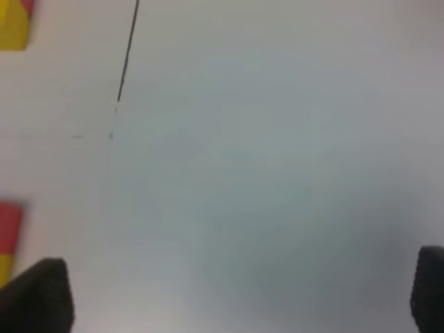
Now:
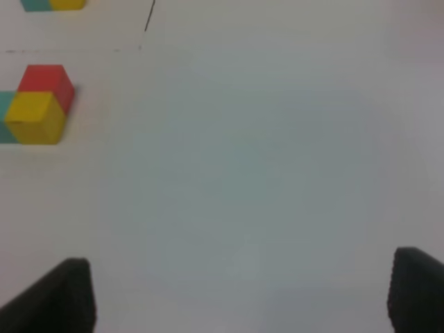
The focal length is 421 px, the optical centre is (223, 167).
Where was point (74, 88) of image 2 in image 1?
[21, 209]
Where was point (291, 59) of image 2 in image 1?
[328, 172]
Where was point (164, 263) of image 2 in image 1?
out of view
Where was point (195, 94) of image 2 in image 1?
[193, 231]
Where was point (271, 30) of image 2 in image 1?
[302, 112]
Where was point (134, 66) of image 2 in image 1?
[108, 171]
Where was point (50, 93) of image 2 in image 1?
out of view
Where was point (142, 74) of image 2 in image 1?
[118, 187]
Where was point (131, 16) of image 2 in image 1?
[101, 69]
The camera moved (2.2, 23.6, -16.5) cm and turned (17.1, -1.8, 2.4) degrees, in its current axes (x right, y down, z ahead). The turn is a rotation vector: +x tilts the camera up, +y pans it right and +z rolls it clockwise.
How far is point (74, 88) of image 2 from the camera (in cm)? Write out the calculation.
Match in image 1: (21, 209)
Lens distortion: small
Without the rotation = (21, 209) rotated by (-17.1, 1.8, -2.4) degrees = (26, 351)
Parallax in y = 351 - 88 = 263 px
Pixels from centre = 351 - 167 = 184 px
Depth = (focal length * move down - pixels from centre * move ahead) / parallax = (421 * 23.6 - 184 * (-16.5)) / 263 = (9935.6 - (-3036)) / 263 = 12971.6 / 263 = 49.3 cm
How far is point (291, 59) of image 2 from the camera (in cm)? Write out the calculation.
Match in image 1: (328, 172)
Lens distortion: small
Without the rotation = (328, 172) rotated by (-17.1, 1.8, -2.4) degrees = (351, 298)
Parallax in y = 298 - 59 = 239 px
Pixels from centre = 298 - 167 = 131 px
Depth = (focal length * move down - pixels from centre * move ahead) / parallax = (421 * 23.6 - 131 * (-16.5)) / 239 = (9935.6 - (-2161.5)) / 239 = 12097.1 / 239 = 50.6 cm
